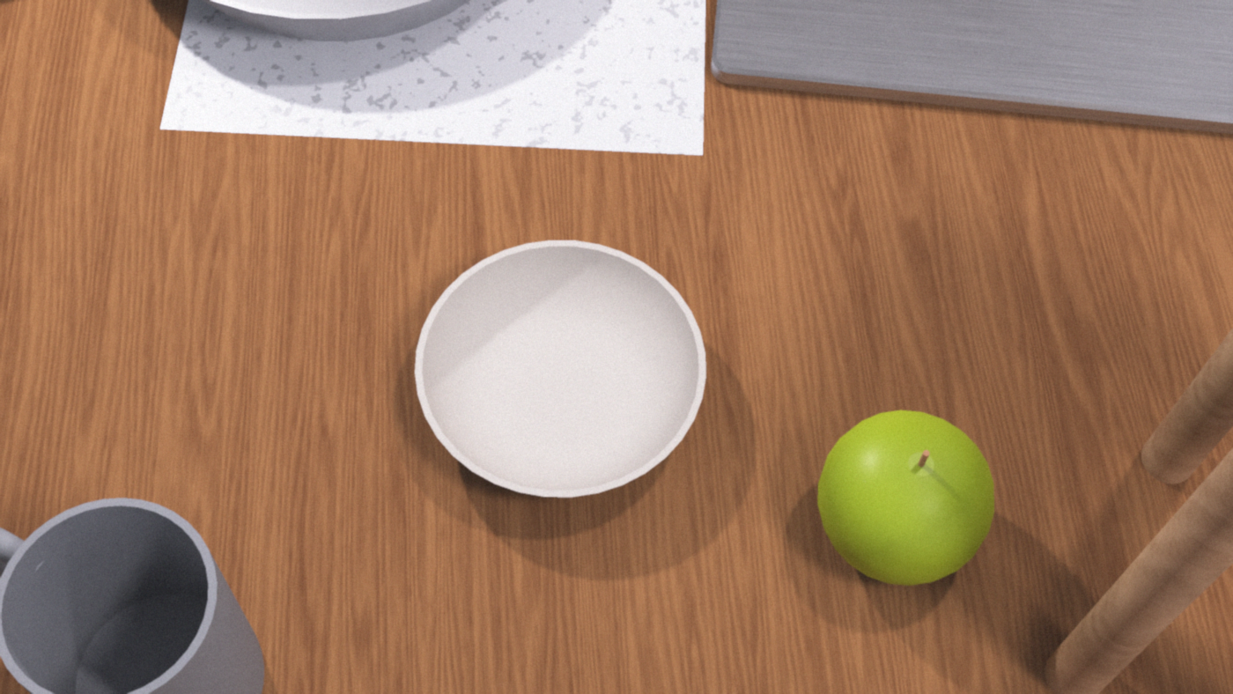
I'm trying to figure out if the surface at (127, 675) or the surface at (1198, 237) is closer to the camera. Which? the surface at (127, 675)
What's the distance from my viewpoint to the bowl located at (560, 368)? 689 mm
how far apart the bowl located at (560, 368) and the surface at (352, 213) 128 mm
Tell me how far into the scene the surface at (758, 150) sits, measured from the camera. 753 mm
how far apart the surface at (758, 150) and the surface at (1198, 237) 209 mm
